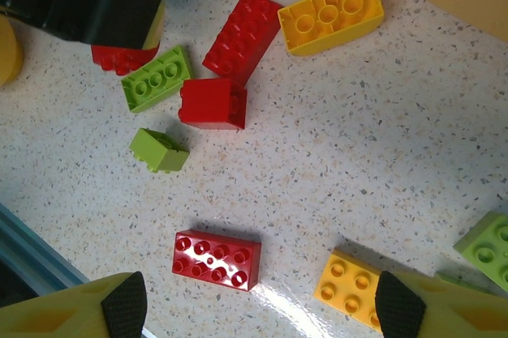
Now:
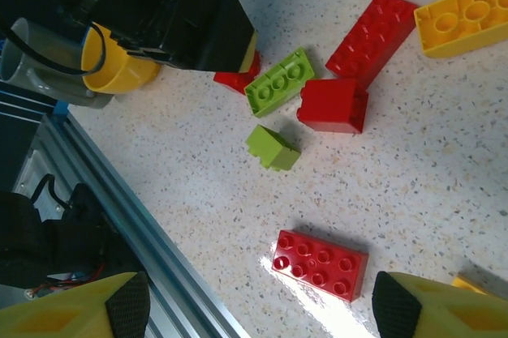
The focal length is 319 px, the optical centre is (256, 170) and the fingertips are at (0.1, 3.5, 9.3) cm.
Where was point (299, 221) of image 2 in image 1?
[195, 220]
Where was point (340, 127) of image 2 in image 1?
[222, 125]
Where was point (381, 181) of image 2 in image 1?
[265, 174]
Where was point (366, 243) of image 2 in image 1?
[258, 233]
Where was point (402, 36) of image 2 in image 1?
[271, 34]
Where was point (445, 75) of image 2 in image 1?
[311, 71]
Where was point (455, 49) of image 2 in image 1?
[315, 47]
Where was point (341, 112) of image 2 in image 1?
[220, 111]
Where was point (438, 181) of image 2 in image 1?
[313, 169]
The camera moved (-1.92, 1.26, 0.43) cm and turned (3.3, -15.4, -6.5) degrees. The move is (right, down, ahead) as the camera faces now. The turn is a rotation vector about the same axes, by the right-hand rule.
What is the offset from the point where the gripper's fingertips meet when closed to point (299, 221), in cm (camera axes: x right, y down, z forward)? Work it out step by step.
Match in image 1: (195, 220)
Lens distortion: small
Without the rotation = (195, 220) rotated by (-3.3, 15.4, 6.5) degrees = (275, 236)
Parallax in x = 275 - 299 = -24 px
Pixels from centre = 275 - 256 = 19 px
Depth = (focal length × move right - pixels from centre × move ahead) / parallax = (319 × (-1.92) - 19 × 0.43) / (-24) = (-612.48 - 8.17) / (-24) = -620.65 / (-24) = 25.9 cm
Right of the camera = (x - centre x) × depth / focal length = (299 - 256) × 25.9 / 319 = 3.5 cm
Down from the camera = (y - centre y) × depth / focal length = (221 - 170) × 25.9 / 319 = 4.1 cm
Offset = (right, down, depth) - fingertips = (3.5, 4.1, 25.9) - (0.1, 3.5, 9.3) = (3.4, 0.6, 16.6) cm
Between the fingers? no
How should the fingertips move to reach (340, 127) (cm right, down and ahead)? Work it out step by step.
Match in image 1: (222, 125)
Lens distortion: small
Without the rotation = (222, 125) rotated by (-3.3, 15.4, 6.5) degrees = (312, 145)
Parallax in x = 312 - 340 = -28 px
Pixels from centre = 312 - 256 = 56 px
Depth = (focal length × move right - pixels from centre × move ahead) / parallax = (319 × (-1.92) - 56 × 0.43) / (-28) = (-612.48 - 24.08) / (-28) = -636.56 / (-28) = 22.7 cm
Right of the camera = (x - centre x) × depth / focal length = (340 - 256) × 22.7 / 319 = 6.0 cm
Down from the camera = (y - centre y) × depth / focal length = (127 - 170) × 22.7 / 319 = -3.1 cm
Offset = (right, down, depth) - fingertips = (6.0, -3.1, 22.7) - (0.1, 3.5, 9.3) = (5.9, -6.6, 13.4) cm
Between the fingers? no
